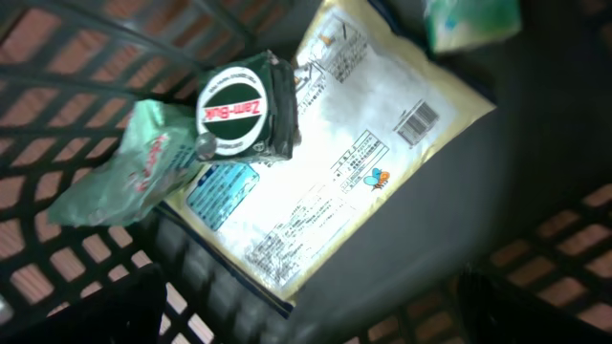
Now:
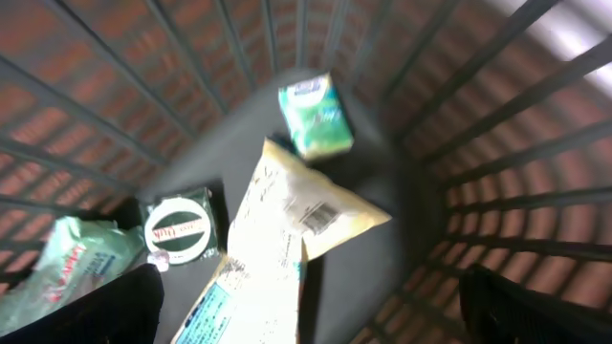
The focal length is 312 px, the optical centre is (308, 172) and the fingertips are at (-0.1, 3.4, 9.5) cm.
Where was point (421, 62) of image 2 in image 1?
out of view
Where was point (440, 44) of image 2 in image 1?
out of view
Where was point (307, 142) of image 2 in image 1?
[451, 23]
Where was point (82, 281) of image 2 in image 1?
[166, 174]
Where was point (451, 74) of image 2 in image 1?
out of view
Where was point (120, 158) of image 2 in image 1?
[196, 27]
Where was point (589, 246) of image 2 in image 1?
out of view
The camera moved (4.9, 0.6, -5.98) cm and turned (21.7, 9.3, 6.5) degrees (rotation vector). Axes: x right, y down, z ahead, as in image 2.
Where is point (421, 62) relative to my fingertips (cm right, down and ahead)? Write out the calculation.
Same point in image 1: out of view, so can't triangulate
Estimated depth: about 21.8 cm
Right of the camera = (x - centre x) * depth / focal length = (421 - 308) * 21.8 / 312 = 7.9 cm
Down from the camera = (y - centre y) * depth / focal length = (62 - 172) * 21.8 / 312 = -7.7 cm
From the fingertips = (right, down, depth) - fingertips = (7.9, -7.7, 21.8) - (-0.1, 3.4, 9.5) = (8.0, -11.1, 12.3) cm
Between the fingers? no
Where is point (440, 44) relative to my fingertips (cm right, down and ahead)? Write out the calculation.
Same point in image 1: out of view, so can't triangulate
Estimated depth: about 19.5 cm
Right of the camera = (x - centre x) * depth / focal length = (440 - 308) * 19.5 / 312 = 8.2 cm
Down from the camera = (y - centre y) * depth / focal length = (44 - 172) * 19.5 / 312 = -8.0 cm
From the fingertips = (right, down, depth) - fingertips = (8.2, -8.0, 19.5) - (-0.1, 3.4, 9.5) = (8.3, -11.4, 10.0) cm
Between the fingers? no
